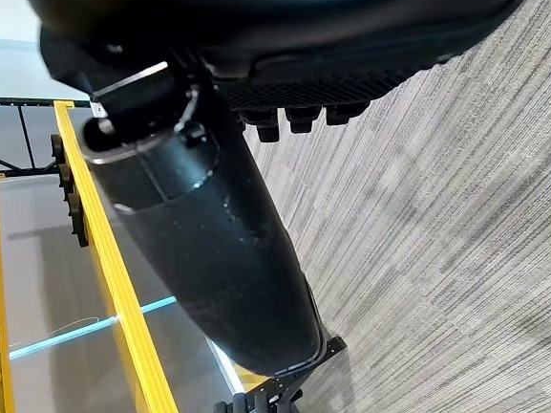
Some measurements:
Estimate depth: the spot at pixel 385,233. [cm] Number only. 78.1
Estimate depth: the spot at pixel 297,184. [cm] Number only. 101.8
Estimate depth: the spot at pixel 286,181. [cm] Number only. 106.0
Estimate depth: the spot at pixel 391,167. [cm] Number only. 73.8
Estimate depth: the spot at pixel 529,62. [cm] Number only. 51.8
